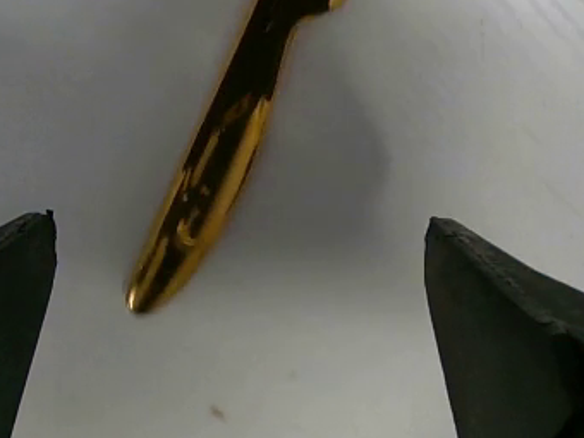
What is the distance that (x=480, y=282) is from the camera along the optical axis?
0.372ft

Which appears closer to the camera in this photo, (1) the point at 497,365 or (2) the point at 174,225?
(1) the point at 497,365

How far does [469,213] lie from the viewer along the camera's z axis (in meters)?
0.179

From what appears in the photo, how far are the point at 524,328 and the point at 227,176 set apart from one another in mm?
94

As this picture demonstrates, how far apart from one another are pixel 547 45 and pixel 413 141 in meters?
0.038

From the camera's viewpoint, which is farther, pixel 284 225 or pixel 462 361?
pixel 284 225

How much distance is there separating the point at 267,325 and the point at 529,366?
0.115m

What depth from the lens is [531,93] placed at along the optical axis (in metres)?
0.161

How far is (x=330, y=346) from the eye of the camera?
0.673ft

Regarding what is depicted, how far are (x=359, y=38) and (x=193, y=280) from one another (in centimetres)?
8.3

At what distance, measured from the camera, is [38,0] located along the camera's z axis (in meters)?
0.148

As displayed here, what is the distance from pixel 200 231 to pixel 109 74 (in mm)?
48

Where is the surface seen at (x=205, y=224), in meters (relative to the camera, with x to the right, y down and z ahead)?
(-0.023, 0.001, 0.179)

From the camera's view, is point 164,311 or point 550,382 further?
point 164,311

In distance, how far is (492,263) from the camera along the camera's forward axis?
11.4cm

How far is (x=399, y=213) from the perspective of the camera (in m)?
0.179

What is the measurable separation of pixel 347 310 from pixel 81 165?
0.085 meters

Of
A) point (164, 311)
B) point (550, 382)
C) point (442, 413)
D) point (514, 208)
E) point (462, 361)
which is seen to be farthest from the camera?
point (442, 413)

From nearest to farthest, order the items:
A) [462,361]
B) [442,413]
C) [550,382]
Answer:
[550,382]
[462,361]
[442,413]

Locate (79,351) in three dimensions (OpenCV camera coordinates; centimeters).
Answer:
(-6.5, 4.0, 20.8)

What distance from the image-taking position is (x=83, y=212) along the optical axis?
18.0 cm

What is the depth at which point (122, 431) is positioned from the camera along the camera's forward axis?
8.96 inches

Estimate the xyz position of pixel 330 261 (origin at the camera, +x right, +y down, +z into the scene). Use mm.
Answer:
(10, 11, 188)
